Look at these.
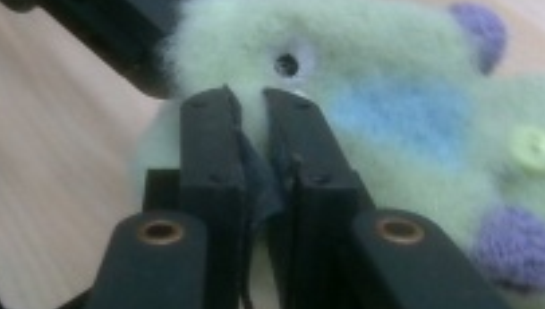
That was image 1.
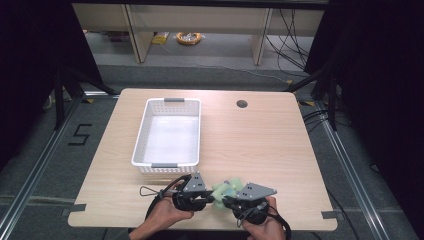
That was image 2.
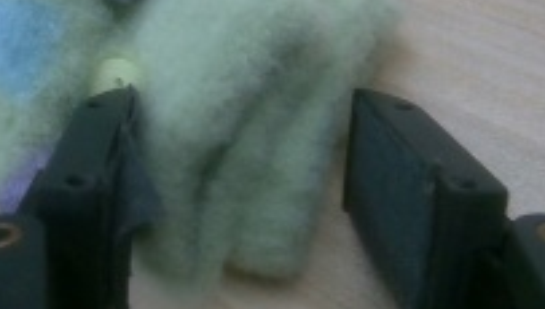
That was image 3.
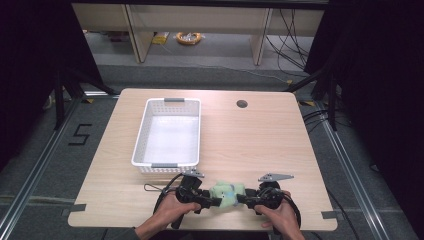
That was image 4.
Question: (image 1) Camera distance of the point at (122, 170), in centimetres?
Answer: 18.0 centimeters

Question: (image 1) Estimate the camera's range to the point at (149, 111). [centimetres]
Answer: 19.1 centimeters

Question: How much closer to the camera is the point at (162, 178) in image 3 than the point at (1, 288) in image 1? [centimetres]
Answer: 7.3 centimeters

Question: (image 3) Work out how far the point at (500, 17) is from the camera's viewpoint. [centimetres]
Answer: 11.7 centimeters

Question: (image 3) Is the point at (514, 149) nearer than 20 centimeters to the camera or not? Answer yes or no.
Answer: yes

